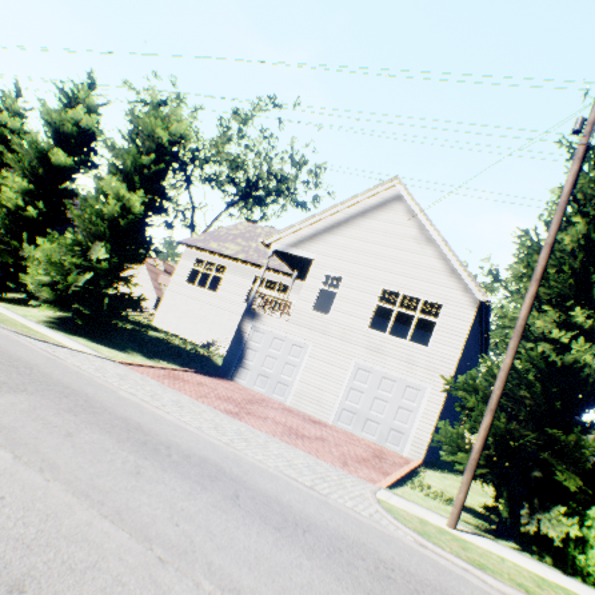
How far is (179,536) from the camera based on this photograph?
4140 mm

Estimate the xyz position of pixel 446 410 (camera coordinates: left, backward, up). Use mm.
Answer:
(-6544, -17866, -4968)

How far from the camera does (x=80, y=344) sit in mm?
15552

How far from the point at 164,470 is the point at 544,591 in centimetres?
648

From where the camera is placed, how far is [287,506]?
6278 mm

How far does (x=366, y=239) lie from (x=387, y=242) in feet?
3.35

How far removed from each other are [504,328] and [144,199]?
15.0 m

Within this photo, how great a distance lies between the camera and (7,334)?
1241cm

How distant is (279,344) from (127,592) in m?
16.7

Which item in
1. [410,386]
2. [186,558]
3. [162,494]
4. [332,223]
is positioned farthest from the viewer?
[332,223]

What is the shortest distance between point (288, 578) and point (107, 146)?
750 inches

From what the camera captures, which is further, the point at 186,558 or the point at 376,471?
the point at 376,471

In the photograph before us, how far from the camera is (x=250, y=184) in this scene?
41408 millimetres

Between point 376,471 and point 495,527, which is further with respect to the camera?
point 376,471

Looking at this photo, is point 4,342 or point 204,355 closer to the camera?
point 4,342

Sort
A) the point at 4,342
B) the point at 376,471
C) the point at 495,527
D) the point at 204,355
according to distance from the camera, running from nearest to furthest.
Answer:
the point at 495,527 → the point at 4,342 → the point at 376,471 → the point at 204,355

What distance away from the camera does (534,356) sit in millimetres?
9847

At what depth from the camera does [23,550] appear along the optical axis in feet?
10.3

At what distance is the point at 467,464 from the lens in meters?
8.74

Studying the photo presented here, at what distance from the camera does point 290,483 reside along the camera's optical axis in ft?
24.9

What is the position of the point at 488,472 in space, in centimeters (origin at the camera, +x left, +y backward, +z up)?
(-505, -1049, -462)

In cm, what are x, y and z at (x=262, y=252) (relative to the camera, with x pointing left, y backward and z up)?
(227, -2945, 287)

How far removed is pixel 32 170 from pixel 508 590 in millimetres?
24305
